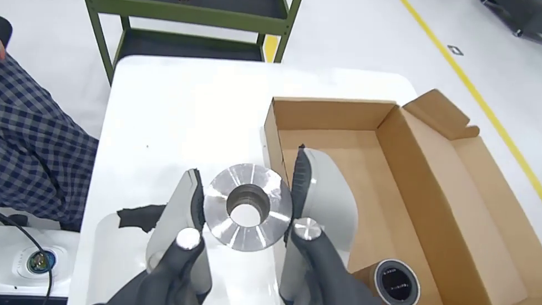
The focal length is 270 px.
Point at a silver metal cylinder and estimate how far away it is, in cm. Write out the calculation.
Pixel: (257, 186)
Opposite edges: (247, 163), (247, 251)
Apparent size = 251 - 163 = 88 px
Physical size ≈ 3.8 cm
Depth = focal length · physical size / apparent size = 270 · 3.8 / 88 = 11.7 cm
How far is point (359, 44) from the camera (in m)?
1.77
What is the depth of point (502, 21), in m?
2.65
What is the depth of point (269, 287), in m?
0.32
